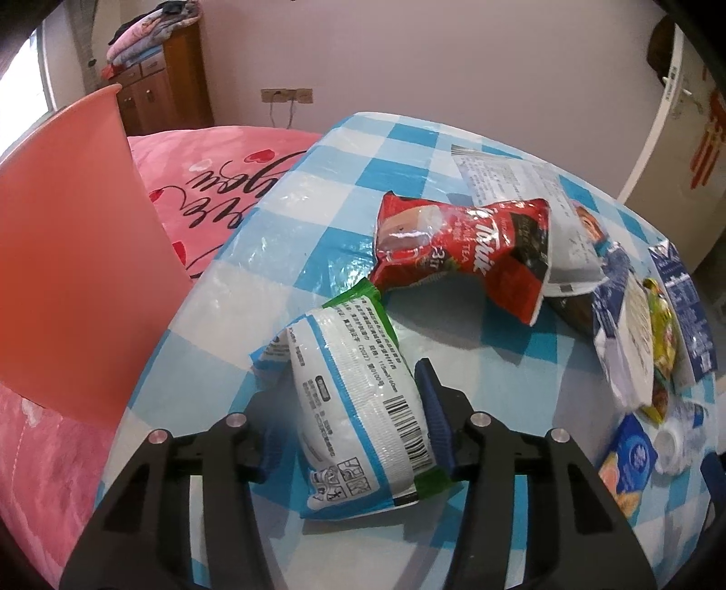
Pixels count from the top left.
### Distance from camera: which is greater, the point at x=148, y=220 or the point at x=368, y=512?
The point at x=148, y=220

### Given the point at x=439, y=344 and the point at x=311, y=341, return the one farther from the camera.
The point at x=439, y=344

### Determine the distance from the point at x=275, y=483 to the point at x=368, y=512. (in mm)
About 43 mm

